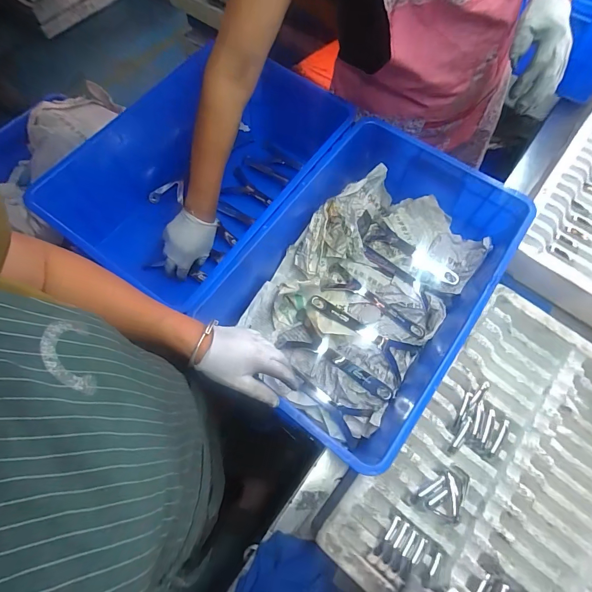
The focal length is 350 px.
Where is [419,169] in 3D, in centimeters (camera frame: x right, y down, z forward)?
(23.7, -24.3, 67.8)

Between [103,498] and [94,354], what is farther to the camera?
[94,354]

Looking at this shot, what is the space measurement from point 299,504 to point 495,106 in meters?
0.879

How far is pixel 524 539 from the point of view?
543 mm

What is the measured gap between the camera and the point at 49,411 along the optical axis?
0.227 meters

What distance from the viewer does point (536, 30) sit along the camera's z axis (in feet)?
1.631

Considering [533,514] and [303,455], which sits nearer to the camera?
[533,514]

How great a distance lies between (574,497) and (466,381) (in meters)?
0.236

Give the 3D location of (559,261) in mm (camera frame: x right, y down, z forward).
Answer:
(539, -71, 720)

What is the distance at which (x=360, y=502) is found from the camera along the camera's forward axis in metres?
0.535

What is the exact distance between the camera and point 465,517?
1.821ft

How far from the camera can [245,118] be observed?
0.862 metres

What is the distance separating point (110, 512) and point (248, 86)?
587mm

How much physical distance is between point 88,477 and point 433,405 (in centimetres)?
51.2

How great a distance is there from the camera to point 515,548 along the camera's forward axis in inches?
21.14

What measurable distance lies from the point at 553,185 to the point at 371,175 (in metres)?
0.412

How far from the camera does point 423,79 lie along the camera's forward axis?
1.926ft

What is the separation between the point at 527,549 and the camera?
0.539m

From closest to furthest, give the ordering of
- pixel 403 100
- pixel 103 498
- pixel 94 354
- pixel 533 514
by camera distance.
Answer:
pixel 103 498 < pixel 94 354 < pixel 533 514 < pixel 403 100

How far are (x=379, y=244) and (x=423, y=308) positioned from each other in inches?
6.13

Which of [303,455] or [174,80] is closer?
[174,80]

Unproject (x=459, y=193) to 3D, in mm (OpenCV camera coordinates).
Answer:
(307, -192, 661)

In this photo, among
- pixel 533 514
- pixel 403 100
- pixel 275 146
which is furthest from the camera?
pixel 275 146
